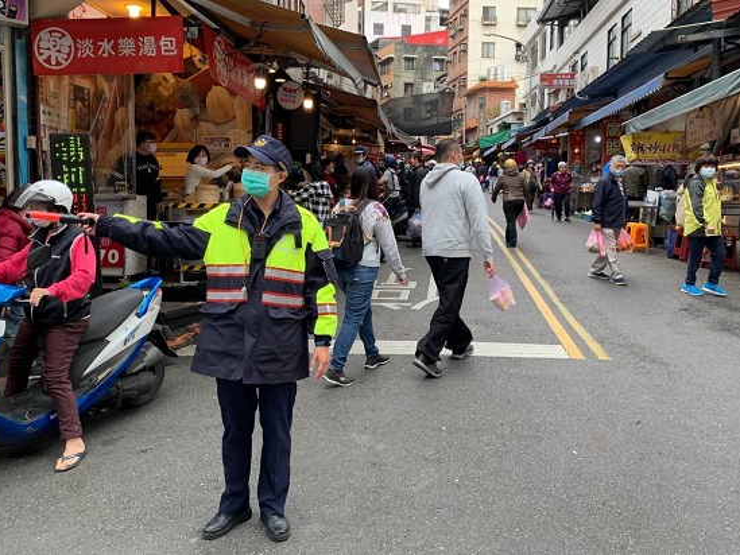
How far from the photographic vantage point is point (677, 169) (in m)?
15.8

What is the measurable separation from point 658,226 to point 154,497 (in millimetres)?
13626

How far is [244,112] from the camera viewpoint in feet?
40.4

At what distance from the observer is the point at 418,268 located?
12.0m

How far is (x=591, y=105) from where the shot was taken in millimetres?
23318

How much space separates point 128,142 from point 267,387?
6.50 metres

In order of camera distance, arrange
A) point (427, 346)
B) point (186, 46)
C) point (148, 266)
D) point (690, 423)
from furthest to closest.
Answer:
point (186, 46) > point (148, 266) > point (427, 346) > point (690, 423)

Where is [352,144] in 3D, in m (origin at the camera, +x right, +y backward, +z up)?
(-0.64, -25.11, 4.83)

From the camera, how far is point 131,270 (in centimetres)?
785

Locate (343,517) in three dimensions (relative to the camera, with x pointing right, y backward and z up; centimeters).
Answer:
(-14, -354, -123)

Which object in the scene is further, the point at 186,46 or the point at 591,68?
the point at 591,68

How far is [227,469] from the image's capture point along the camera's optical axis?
3353 mm

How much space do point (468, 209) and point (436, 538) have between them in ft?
10.4

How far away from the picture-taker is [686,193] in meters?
9.59

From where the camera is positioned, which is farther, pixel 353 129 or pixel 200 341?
pixel 353 129

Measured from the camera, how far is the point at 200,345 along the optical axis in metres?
3.24

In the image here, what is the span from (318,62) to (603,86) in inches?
524

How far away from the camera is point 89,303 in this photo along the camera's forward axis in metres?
4.52

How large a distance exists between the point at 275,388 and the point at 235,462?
426mm

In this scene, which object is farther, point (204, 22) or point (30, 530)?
point (204, 22)

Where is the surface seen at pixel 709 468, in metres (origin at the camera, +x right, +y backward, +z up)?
(2.04, -4.17, -1.15)

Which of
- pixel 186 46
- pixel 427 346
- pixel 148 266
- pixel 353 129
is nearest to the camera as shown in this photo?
pixel 427 346

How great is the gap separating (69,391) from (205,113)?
8421 millimetres
